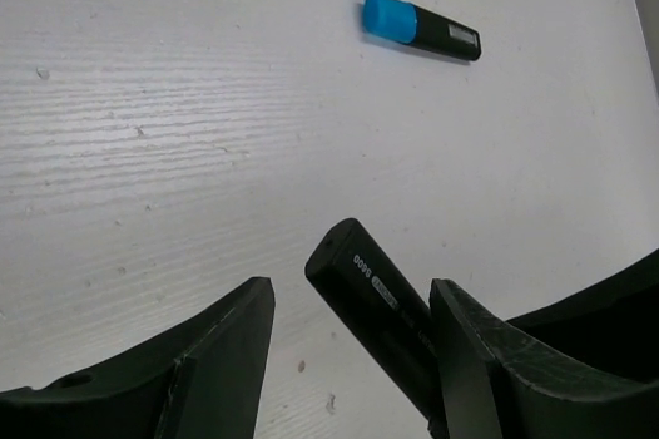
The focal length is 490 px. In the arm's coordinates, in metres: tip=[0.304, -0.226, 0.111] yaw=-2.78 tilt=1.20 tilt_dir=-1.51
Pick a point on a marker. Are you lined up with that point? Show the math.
Marker: pixel (397, 20)
Going straight down, the gripper lands at: (350, 287)
Gap right in the picture ~ 0.092 m
Gap up in the picture ~ 0.177 m
Picture right, in the arm's axes = (cos(yaw), sin(yaw)) = (cos(-2.78), sin(-2.78)) = (-0.935, -0.354)
Picture up, in the arm's axes = (-sin(yaw), cos(yaw)) = (0.354, -0.935)
Move = gap right * picture right + gap up * picture up = 0.092 * (-0.935, -0.354) + 0.177 * (0.354, -0.935) = (-0.023, -0.198) m
Goal = tip + move = (0.304, -0.226) + (-0.023, -0.198) = (0.281, -0.424) m
Length of the move = sqrt((-0.023)**2 + (-0.198)**2) = 0.199 m
Lined up (within 0.02 m)? 0.199 >= 0.02, so no
